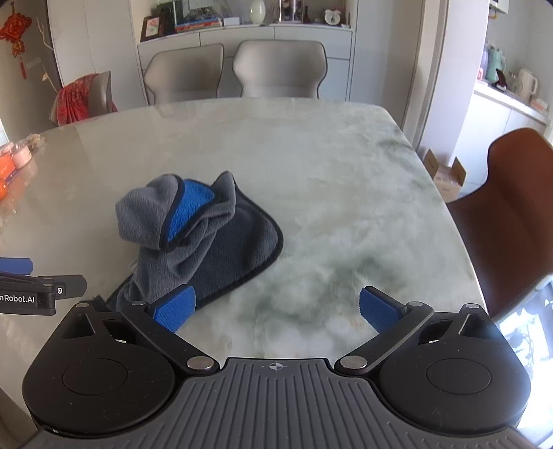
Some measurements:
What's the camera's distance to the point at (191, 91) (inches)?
approximately 46.5 in
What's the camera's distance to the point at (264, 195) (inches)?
approximately 15.7 in
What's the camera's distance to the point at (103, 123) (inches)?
approximately 26.8 in
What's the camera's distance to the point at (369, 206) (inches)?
approximately 15.0 in
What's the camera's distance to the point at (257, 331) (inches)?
approximately 10.0 in
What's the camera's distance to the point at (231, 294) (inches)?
approximately 11.2 in
